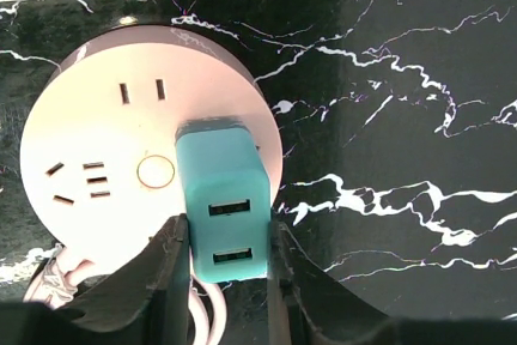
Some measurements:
For a viewer looking at a mirror reflection of this photo, which item sits on the left-hand side, the teal block located at (224,195) or the round pink socket hub?
Options: the teal block | the round pink socket hub
the teal block
In a mirrored, selfie-style preview of this shot, which way from the round pink socket hub is the teal block located at (224,195): right or left?
Options: right | left
left
If the image were displayed upside down on a monitor, which of the round pink socket hub or the teal block located at (224,195) would a viewer see further down the screen?
Options: the teal block | the round pink socket hub
the round pink socket hub
